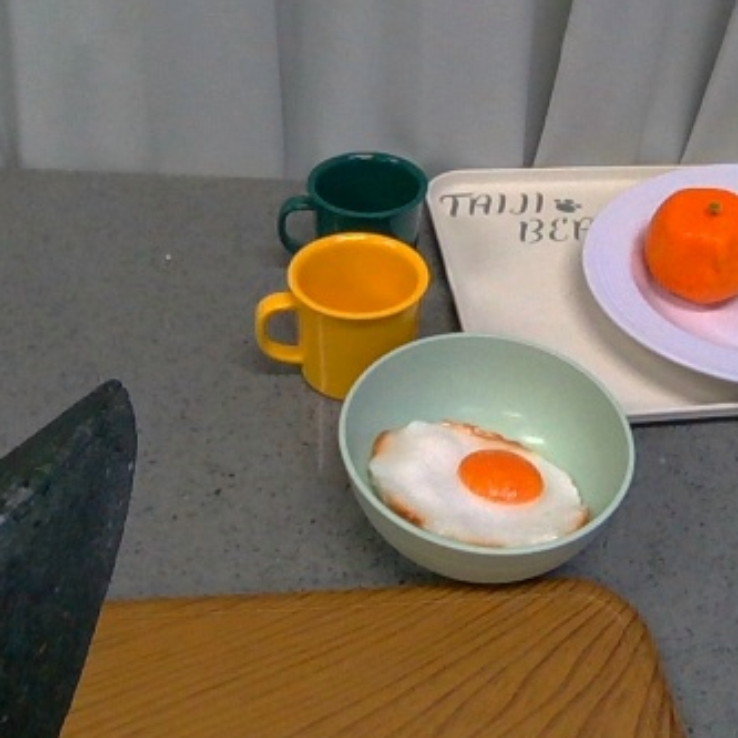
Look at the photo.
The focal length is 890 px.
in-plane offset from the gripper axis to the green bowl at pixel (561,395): 6.4 cm right, 21.8 cm down
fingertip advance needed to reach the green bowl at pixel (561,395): 27.1 cm
